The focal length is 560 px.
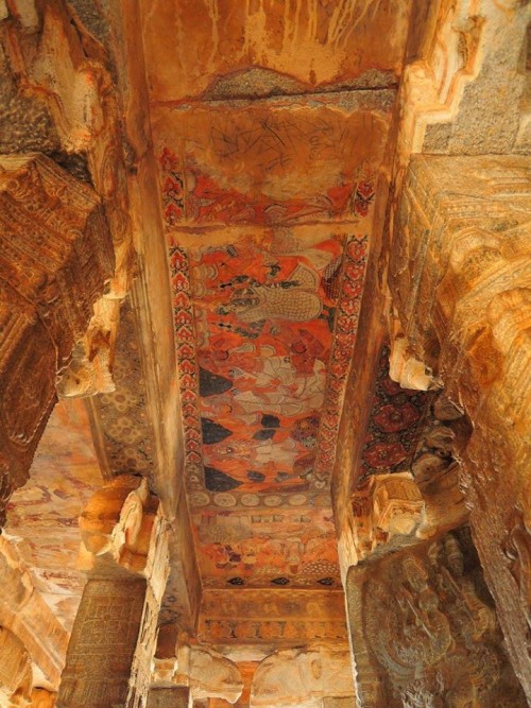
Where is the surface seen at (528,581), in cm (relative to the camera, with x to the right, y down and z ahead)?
(85, 74, 180)

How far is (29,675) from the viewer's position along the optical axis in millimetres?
7176

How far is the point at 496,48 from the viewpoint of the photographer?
2.60m

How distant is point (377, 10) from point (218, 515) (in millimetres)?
5364

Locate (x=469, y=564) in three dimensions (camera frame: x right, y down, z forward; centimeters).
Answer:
(176, 181, 480)

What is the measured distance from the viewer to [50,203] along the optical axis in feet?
8.00

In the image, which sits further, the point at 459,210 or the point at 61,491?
the point at 61,491

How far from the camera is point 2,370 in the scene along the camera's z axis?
1883mm

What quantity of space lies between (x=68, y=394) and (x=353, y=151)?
2.50 metres

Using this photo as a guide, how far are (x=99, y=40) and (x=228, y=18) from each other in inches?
34.8

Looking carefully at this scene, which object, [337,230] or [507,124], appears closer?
[507,124]

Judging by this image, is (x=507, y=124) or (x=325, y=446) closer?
(x=507, y=124)

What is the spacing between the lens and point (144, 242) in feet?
12.4

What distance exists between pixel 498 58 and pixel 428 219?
2.65ft

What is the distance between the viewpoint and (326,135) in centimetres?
380

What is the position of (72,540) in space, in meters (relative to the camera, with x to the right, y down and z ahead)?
(-2.18, 2.11, 6.29)

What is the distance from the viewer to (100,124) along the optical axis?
2.88 meters

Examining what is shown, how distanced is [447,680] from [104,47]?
5.00 meters

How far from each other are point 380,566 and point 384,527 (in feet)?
1.89

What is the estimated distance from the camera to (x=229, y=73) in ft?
11.6

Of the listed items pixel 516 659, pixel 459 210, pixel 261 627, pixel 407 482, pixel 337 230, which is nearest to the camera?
pixel 516 659

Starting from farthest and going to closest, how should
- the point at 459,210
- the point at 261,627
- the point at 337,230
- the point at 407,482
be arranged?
the point at 261,627, the point at 407,482, the point at 337,230, the point at 459,210

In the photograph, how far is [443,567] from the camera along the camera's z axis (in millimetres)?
4859
